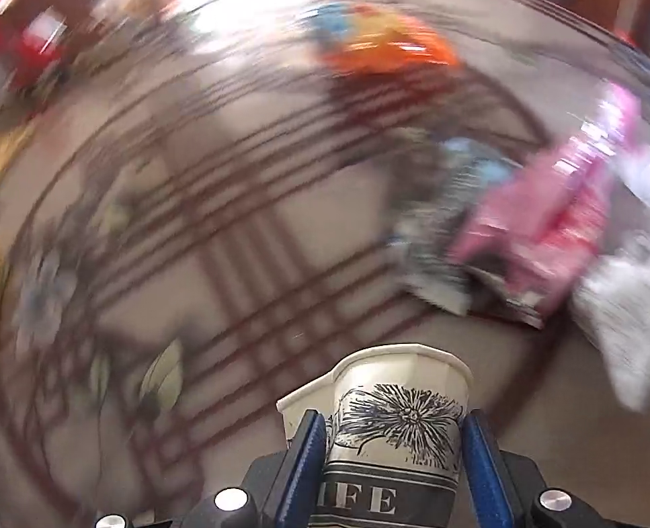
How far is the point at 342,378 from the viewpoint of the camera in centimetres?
12.4

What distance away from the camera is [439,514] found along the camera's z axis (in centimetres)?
9.1

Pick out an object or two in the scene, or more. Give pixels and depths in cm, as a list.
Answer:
- crumpled paper cup (394,473): 9.4 cm

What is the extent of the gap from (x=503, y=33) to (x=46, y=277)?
452 mm

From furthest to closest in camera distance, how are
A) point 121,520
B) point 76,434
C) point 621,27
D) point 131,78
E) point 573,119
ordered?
point 621,27
point 131,78
point 573,119
point 76,434
point 121,520

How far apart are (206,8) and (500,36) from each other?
1.438 feet

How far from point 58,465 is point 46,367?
0.065m

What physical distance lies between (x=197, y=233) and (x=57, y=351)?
11.8 cm

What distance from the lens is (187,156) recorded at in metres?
0.292

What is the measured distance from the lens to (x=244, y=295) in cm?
21.0

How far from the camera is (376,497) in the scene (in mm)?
91

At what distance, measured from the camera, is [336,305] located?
197 mm

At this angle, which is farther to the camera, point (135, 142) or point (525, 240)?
point (135, 142)

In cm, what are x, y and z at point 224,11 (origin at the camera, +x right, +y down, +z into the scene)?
(-15.6, -36.2, 49.9)

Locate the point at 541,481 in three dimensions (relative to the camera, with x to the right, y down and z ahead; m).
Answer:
(0.048, 0.049, 0.074)

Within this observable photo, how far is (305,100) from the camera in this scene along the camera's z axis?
1.000ft

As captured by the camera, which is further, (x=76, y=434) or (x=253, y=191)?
(x=253, y=191)

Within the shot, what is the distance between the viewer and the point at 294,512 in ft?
0.252
